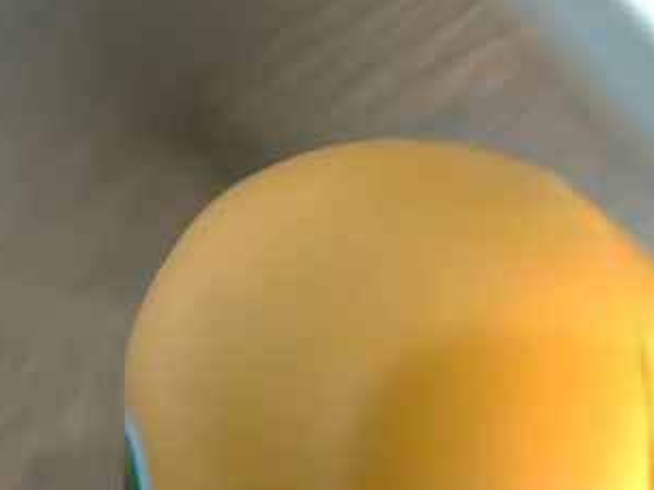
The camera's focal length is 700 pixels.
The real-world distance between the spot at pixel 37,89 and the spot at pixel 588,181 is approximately 22.7 centimeters.
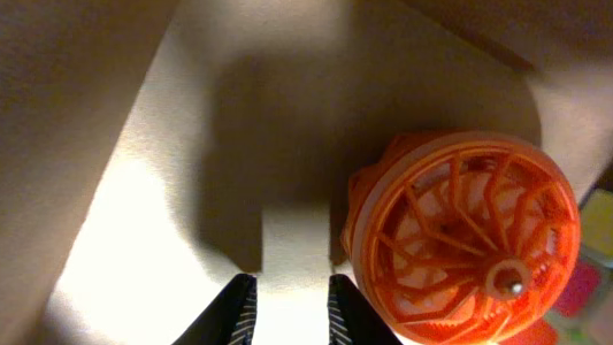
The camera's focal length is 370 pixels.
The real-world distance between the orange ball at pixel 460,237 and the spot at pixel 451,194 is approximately 1.0 centimeters.
